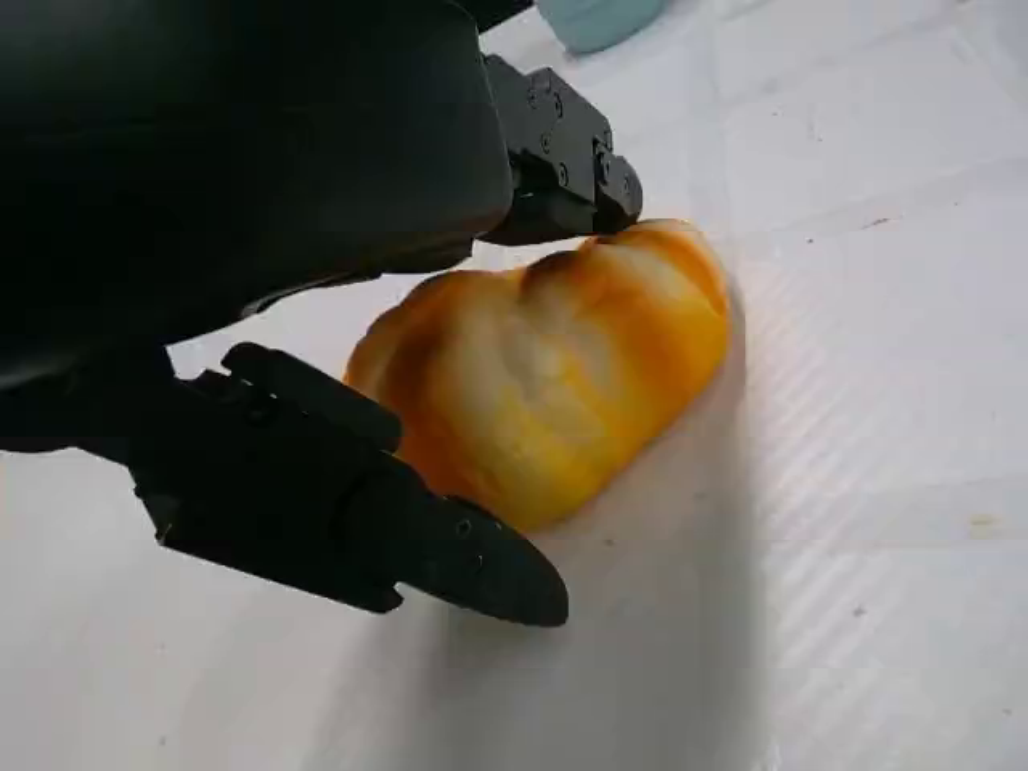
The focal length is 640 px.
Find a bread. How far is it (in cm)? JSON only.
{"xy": [530, 378], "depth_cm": 13.6}
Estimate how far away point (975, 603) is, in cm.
10.3
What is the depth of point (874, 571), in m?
0.113
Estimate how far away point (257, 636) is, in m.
0.184
